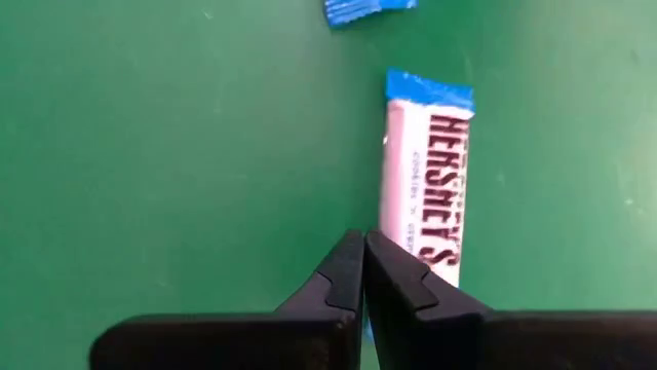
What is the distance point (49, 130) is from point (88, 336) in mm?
71

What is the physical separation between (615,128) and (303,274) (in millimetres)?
130

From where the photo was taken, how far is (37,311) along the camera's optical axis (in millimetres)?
111

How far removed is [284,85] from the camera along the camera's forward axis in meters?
0.118

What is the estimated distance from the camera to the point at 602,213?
12.5 cm

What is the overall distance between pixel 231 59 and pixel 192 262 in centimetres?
7.2

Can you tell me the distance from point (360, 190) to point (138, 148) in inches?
3.09

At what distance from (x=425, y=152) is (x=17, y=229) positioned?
14.0 cm

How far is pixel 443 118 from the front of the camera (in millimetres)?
115

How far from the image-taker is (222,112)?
11.6cm

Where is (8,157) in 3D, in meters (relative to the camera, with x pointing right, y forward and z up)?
(-0.110, 0.111, 0.009)

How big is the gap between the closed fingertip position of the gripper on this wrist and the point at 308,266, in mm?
23

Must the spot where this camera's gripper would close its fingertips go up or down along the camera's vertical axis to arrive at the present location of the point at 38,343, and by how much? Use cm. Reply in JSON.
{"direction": "down", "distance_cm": 3.4}

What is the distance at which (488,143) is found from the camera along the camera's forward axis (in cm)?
12.3

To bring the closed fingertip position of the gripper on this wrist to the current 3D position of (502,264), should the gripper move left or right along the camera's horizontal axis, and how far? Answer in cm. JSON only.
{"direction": "right", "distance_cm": 5.1}

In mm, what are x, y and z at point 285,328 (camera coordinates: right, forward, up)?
(-5, 34, -15)

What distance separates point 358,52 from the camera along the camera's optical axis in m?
0.120

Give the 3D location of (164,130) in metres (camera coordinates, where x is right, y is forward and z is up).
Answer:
(-0.059, 0.115, 0.019)

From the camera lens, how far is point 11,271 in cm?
11.1

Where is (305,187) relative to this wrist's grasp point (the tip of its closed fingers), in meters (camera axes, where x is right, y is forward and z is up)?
(-0.021, 0.008, 0.018)

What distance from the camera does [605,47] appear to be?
0.416ft

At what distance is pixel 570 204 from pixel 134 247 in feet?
0.517
